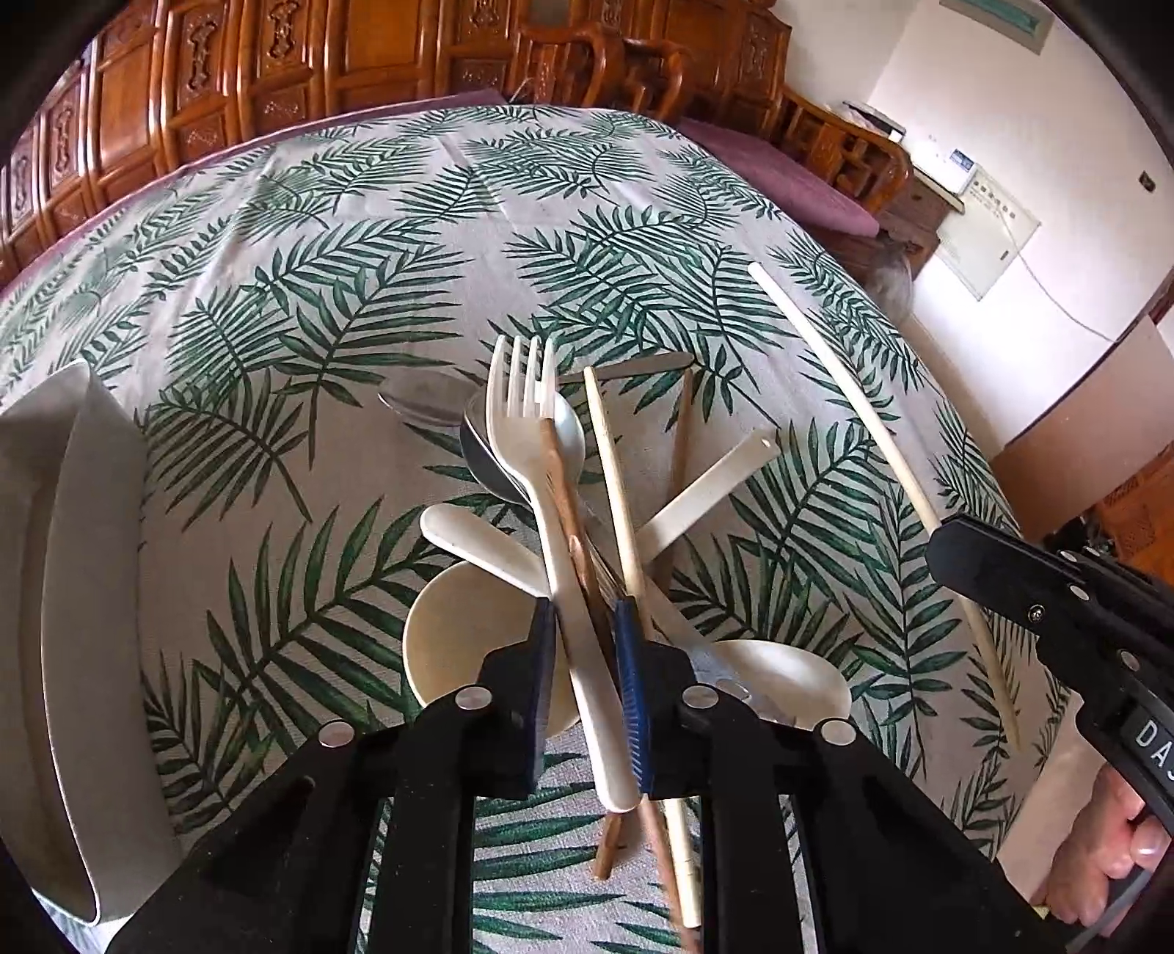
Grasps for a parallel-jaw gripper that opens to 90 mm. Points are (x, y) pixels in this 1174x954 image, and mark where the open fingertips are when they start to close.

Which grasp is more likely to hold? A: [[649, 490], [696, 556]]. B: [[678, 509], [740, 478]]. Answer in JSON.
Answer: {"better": "A", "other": "too_narrow"}

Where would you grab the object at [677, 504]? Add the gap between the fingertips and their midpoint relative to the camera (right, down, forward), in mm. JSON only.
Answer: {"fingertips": [[682, 461], [740, 526]], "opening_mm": 34, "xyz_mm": [48, -2, 169]}

